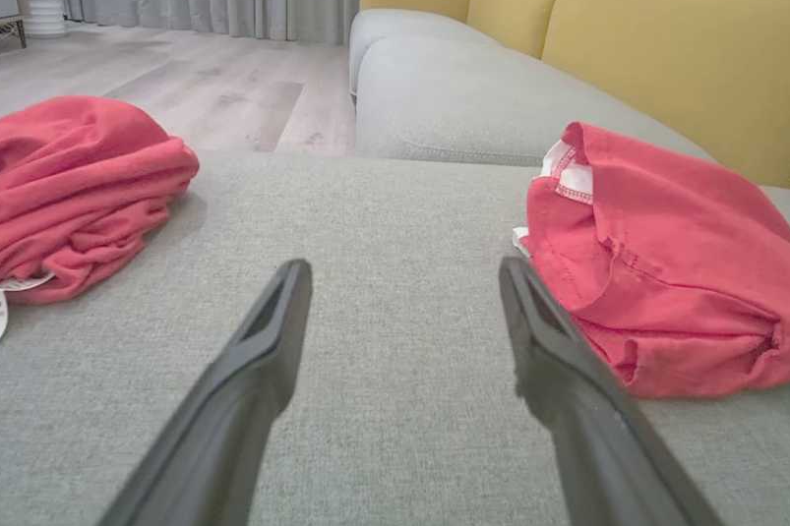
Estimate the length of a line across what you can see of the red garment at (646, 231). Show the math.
True size ≈ 18.2 cm
Endpoints: (565, 131), (772, 386)
Size in the image = √((772 - 565)² + (386 - 131)²) = 328 px
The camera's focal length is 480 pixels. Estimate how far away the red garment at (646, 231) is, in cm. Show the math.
Distance = focal length × true size / size in the image = 480 × 18.2 / 328 = 26.6 cm
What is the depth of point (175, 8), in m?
3.36
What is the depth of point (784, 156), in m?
0.72
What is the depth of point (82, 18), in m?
3.30
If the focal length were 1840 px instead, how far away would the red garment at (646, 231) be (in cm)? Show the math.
Distance = focal length × true size / size in the image = 1840 × 18.2 / 328 = 102.1 cm
